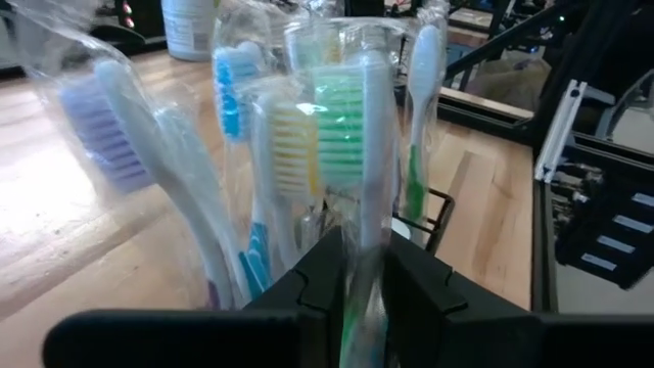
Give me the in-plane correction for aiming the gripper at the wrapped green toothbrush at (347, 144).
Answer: Jog 5 millimetres left and 37 millimetres up.
